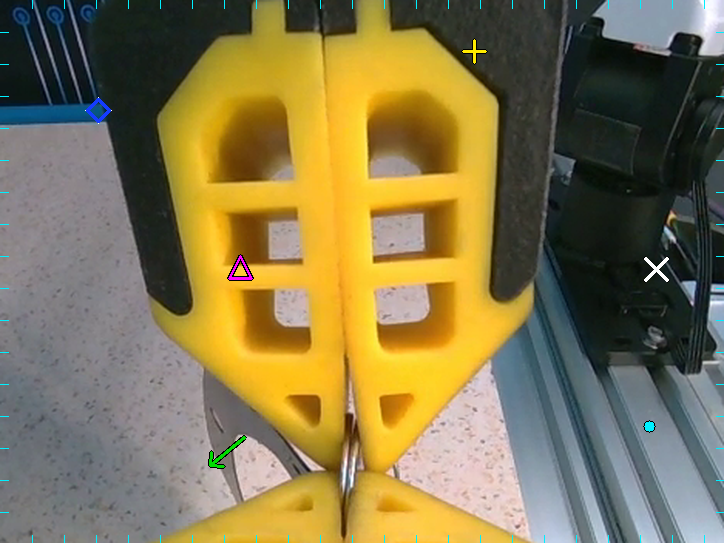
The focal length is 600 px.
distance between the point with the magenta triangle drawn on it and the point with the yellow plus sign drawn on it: 37 millimetres.
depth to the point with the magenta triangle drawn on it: 76 millimetres.
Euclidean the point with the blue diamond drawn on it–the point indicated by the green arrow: 517 millimetres.
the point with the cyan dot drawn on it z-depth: 308 millimetres.
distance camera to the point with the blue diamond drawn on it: 667 millimetres.
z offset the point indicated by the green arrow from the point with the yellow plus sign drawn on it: 226 millimetres.
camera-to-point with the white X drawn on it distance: 383 millimetres.
